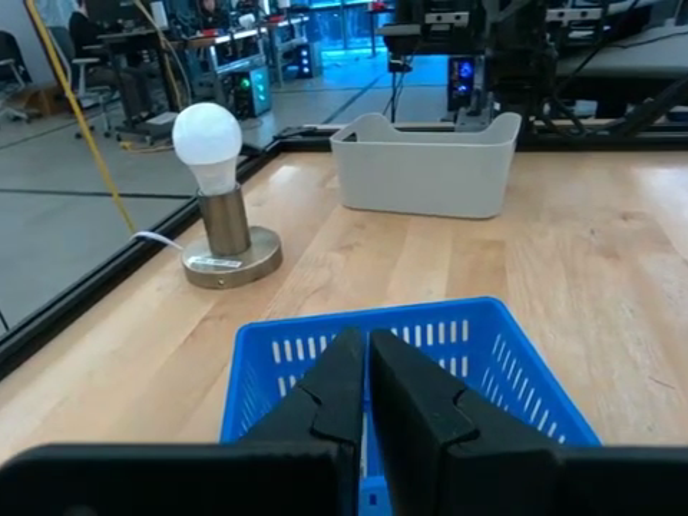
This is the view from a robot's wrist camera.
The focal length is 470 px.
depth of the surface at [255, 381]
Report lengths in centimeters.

26.0 centimeters

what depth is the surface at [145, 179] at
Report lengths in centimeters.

333.8 centimeters

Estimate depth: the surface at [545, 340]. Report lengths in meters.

0.330 meters

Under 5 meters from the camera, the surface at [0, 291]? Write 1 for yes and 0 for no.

1

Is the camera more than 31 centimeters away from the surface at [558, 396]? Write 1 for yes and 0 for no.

0

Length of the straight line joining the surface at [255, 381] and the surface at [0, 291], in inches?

93.5 inches

